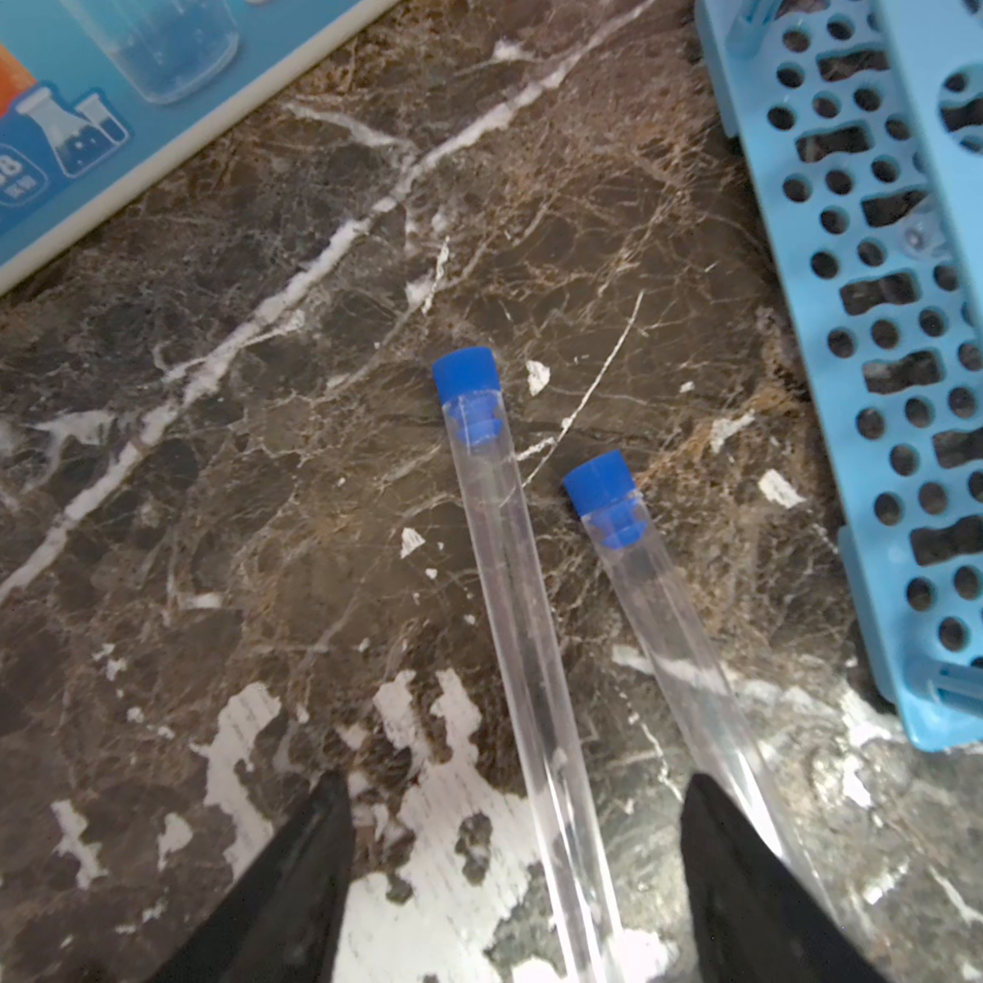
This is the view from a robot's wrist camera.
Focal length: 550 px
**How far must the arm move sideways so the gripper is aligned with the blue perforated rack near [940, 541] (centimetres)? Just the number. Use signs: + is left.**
-10.5

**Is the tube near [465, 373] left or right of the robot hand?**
left

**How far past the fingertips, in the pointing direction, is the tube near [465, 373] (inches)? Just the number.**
2.7

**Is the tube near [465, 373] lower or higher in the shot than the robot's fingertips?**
higher

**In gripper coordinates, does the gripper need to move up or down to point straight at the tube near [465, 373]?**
up

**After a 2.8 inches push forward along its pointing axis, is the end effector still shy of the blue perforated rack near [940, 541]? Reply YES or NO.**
NO

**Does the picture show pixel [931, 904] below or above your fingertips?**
below

